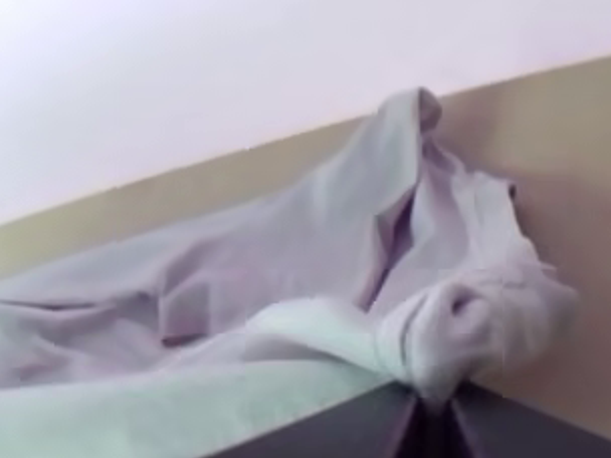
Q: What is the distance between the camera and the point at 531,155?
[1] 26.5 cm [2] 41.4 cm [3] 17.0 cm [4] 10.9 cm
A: 2
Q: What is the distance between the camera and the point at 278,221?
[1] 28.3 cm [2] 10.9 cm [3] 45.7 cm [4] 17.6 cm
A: 3
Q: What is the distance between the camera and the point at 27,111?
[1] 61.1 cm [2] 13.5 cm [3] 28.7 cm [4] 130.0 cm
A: 1
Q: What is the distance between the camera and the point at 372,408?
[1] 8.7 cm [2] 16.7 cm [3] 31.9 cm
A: 1
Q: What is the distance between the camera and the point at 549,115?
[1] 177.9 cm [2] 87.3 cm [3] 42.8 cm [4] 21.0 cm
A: 3
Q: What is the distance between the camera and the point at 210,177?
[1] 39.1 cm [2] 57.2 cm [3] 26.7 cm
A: 2
